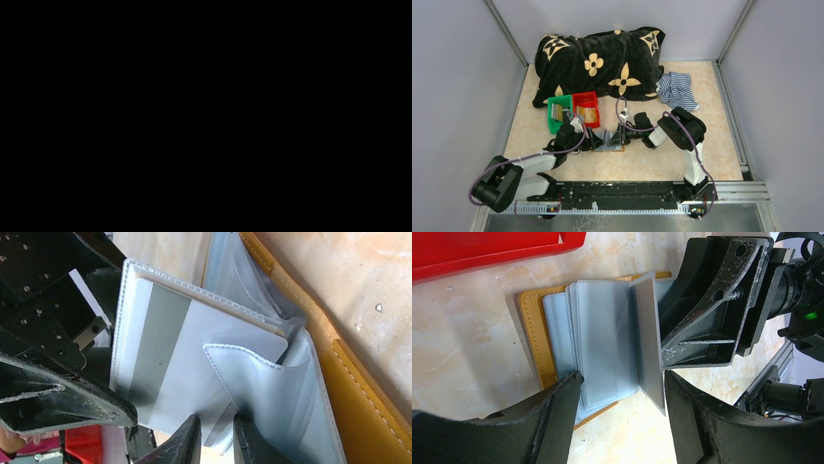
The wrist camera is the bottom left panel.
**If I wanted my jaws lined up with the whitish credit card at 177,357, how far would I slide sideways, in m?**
0.015m to the left

